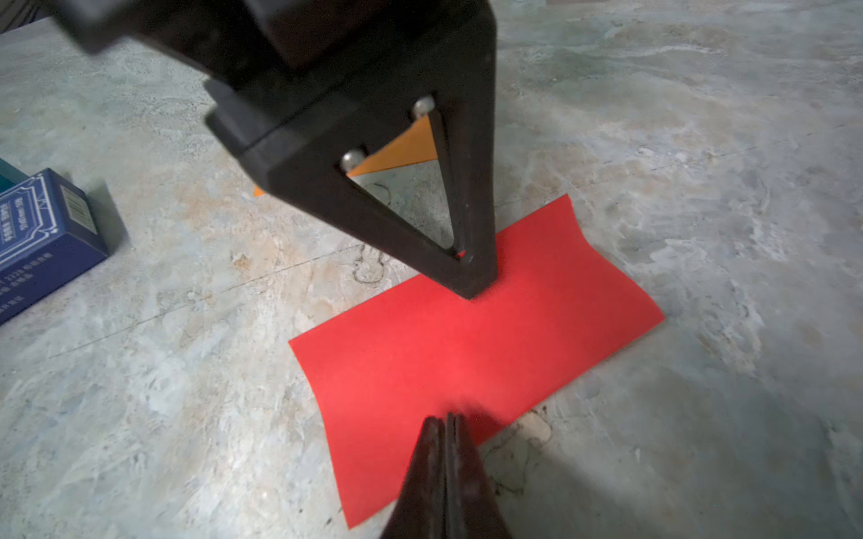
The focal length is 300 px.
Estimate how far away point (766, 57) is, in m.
0.182
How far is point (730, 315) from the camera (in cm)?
10.9
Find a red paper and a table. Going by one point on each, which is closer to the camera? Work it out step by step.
Red paper: at (467, 360), depth ≈ 10.9 cm
Table: at (700, 139), depth ≈ 15.3 cm
Compare the depths: 10.9 < 15.3
Answer: red paper
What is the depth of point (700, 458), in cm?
9.0
